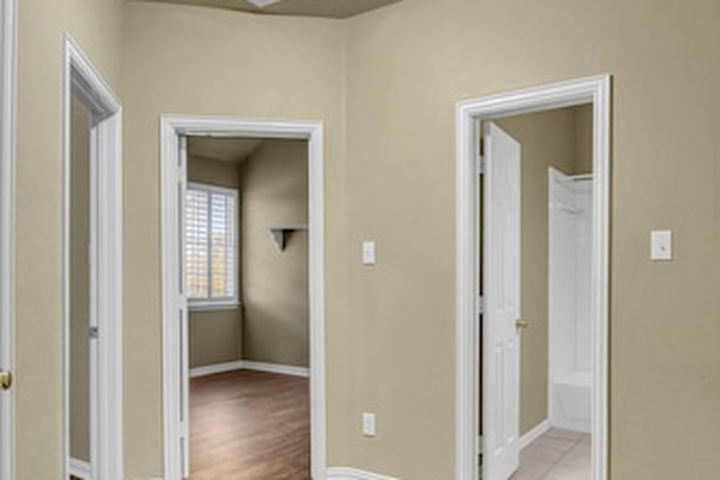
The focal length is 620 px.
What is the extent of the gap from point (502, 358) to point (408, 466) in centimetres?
75

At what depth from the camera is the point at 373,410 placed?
3.30m

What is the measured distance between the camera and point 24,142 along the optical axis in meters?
1.93

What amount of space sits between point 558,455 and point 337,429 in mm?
1486

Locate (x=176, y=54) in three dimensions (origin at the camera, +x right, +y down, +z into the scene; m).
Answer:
(-0.94, -0.95, 3.33)

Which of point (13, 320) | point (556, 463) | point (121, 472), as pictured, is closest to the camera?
point (13, 320)

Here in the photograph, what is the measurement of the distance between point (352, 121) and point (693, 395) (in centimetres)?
213

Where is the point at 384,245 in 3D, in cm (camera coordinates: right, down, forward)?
(14, 4, 328)

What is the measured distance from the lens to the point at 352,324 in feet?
11.2

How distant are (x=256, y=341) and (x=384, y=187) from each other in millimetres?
4699

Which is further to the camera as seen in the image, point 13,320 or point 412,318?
point 412,318

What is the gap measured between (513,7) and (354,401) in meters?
2.14

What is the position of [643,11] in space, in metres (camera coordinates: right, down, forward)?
(1.16, -0.92, 2.55)

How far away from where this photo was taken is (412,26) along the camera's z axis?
3.23 m

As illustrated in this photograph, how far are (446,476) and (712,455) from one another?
1222 millimetres

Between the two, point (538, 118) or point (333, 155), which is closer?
point (333, 155)

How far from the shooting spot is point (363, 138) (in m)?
3.39

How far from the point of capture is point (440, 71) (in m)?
3.13

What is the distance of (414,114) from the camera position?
320cm

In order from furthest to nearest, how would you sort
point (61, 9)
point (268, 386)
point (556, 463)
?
point (268, 386) → point (556, 463) → point (61, 9)

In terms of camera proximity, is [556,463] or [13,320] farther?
[556,463]

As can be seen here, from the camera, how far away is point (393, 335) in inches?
128

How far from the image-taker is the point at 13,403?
1.78 meters
